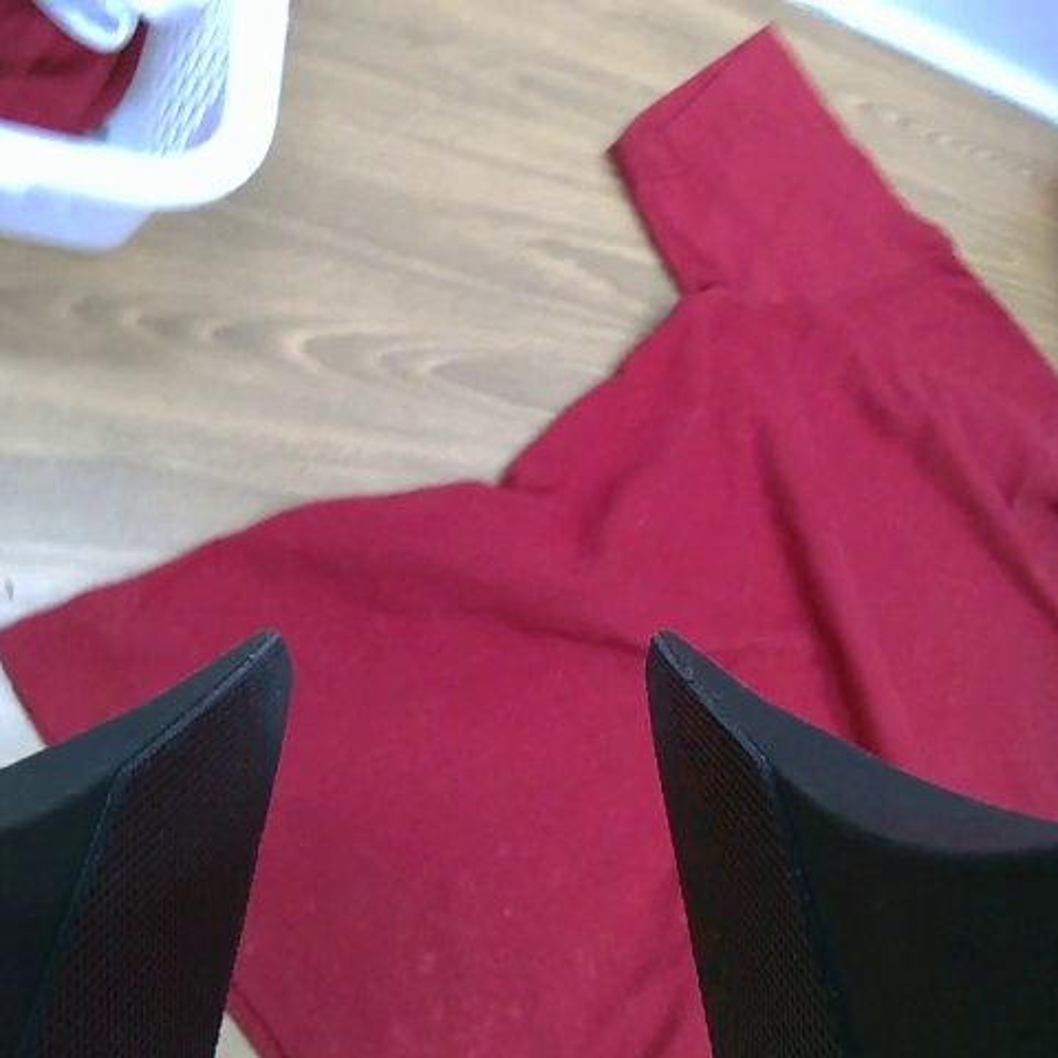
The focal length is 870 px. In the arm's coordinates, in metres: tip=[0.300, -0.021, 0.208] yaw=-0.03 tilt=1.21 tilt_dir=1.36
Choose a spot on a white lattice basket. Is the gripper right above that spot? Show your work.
White lattice basket: at (109, 186)
Spot straight below the gripper: (263, 730)
Gap right in the picture ≈ -0.070 m
Gap up in the picture ≈ 0.132 m
Picture right, in the arm's axes = (cos(yaw), sin(yaw)) = (cos(-0.03), sin(-0.03)) = (1.000, -0.030)
Picture up, in the arm's axes = (-sin(yaw), cos(yaw)) = (0.030, 1.000)
Move = gap right × picture right + gap up × picture up = -0.070 × (1.000, -0.030) + 0.132 × (0.030, 1.000) = (-0.066, 0.134) m
Target = tip + move = (0.300, -0.021) + (-0.066, 0.134) = (0.234, 0.113) m
Distance to move = √((-0.066)² + 0.134²) = 0.149 m
Lined up (within 0.02 m)? 0.149 ≥ 0.02, so no
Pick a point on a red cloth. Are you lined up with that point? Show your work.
Red cloth: at (466, 893)
Spot straight below the gripper: (263, 730)
Gap right in the picture ≈ 0.081 m
Gap up in the picture ≈ -0.060 m
Picture right, in the arm's axes = (cos(yaw), sin(yaw)) = (cos(-0.03), sin(-0.03)) = (1.000, -0.030)
Picture up, in the arm's axes = (-sin(yaw), cos(yaw)) = (0.030, 1.000)
Move = gap right × picture right + gap up × picture up = 0.081 × (1.000, -0.030) + (-0.060) × (0.030, 1.000) = (0.079, -0.062) m
Target = tip + move = (0.300, -0.021) + (0.079, -0.062) = (0.379, -0.083) m
Distance to move = √(0.079² + (-0.062)²) = 0.100 m
Lined up (within 0.02 m)? 0.100 ≥ 0.02, so no
